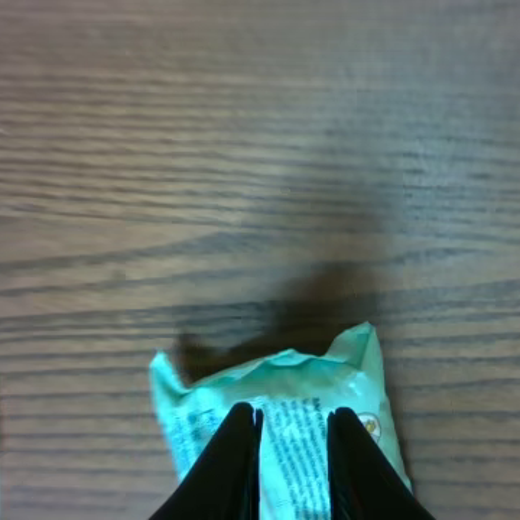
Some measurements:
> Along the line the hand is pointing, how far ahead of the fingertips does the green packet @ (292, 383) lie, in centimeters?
about 3.2 cm
